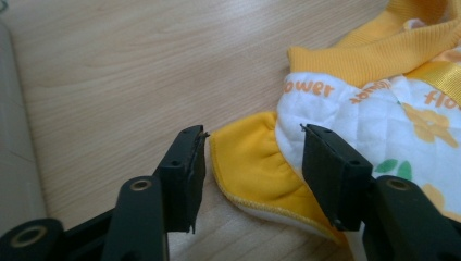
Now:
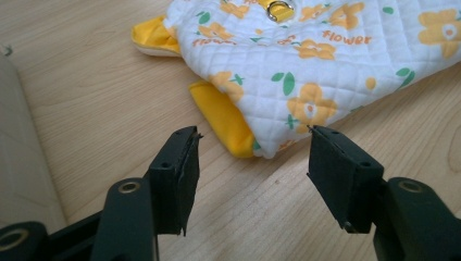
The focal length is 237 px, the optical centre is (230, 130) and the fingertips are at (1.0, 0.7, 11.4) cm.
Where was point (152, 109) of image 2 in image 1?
[179, 111]
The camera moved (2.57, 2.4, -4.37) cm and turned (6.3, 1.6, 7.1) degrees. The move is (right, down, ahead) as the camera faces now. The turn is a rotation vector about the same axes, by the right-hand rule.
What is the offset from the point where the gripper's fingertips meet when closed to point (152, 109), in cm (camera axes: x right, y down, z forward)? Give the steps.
In image 1: (179, 111)
Lens distortion: small
With the camera's turn undone = (179, 111) rotated by (-6.3, -1.6, -7.1) degrees = (172, 144)
Disparity in y = 144 - 109 = 35 px
Pixels from centre = 144 - 130 = 14 px
Depth = (focal length * move down - pixels from centre * move ahead) / disparity = (237 * 2.4 - 14 * (-4.37)) / 35 = (568.8 - (-61.18)) / 35 = 629.98 / 35 = 18.0 cm
Right of the camera = (x - centre x) * depth / focal length = (152 - 230) * 18.0 / 237 = -5.9 cm
Down from the camera = (y - centre y) * depth / focal length = (109 - 130) * 18.0 / 237 = -1.6 cm
Offset = (right, down, depth) - fingertips = (-5.9, -1.6, 18.0) - (1.0, 0.7, 11.4) = (-6.9, -2.3, 6.6) cm
Would closing now pinch that exact spot? no
